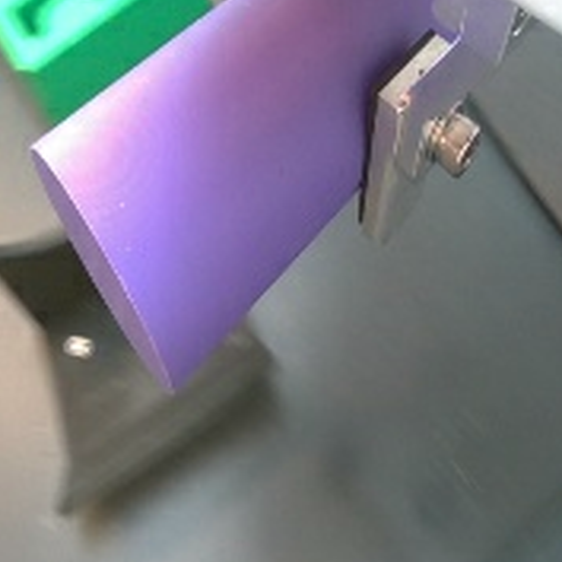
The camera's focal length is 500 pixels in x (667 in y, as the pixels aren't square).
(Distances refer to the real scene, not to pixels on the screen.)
Prompt: How far off is pixel (x=319, y=344) from pixel (x=236, y=290)?
Response: Roughly 206 millimeters.

Prompt: Estimate how far from the lens pixel (x=319, y=163) is.
Response: Its depth is about 114 millimeters.

Prompt: Can you measure pixel (x=131, y=173) to pixel (x=192, y=560)?
Response: I get 219 millimeters.

Prompt: What's the distance from my viewpoint to pixel (x=131, y=173)?
Response: 95 millimeters, roughly.

Prompt: Could you work out the distance between pixel (x=319, y=163) and pixel (x=87, y=182)?
Response: It comes to 50 millimeters.

Prompt: Guess how far pixel (x=236, y=290) is from the lens.
Response: Estimated at 109 millimeters.

Prompt: Determine whether pixel (x=87, y=182) is positioned farther from the camera than pixel (x=433, y=344). Write 1 for yes and 0 for no.
Response: 0

